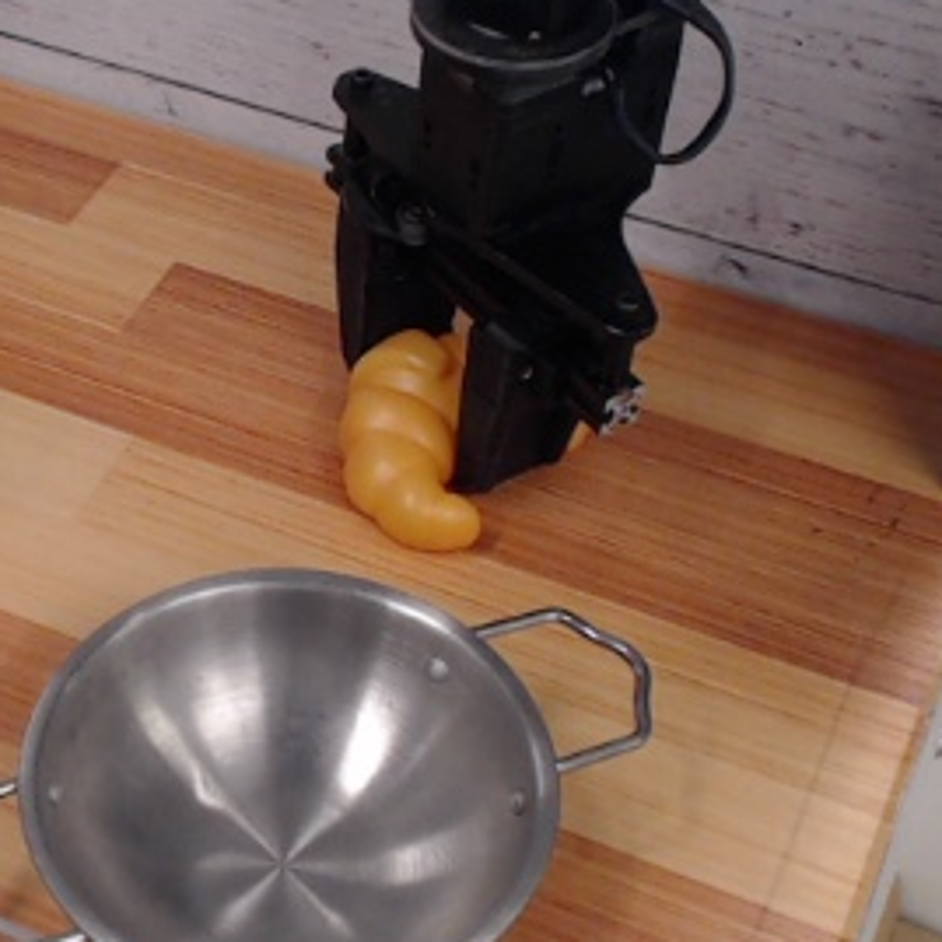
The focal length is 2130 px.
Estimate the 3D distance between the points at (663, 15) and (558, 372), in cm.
7.5
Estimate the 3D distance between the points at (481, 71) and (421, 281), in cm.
8.4
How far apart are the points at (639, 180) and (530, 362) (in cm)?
4.8
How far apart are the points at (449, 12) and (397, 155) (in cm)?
5.1
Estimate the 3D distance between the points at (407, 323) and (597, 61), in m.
0.095
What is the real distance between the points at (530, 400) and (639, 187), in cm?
5.2
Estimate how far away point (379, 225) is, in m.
0.474
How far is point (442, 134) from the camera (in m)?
0.438
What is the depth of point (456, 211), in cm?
44.3
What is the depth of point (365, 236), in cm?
47.2
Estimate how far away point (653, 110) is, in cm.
44.1
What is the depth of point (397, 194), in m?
0.472
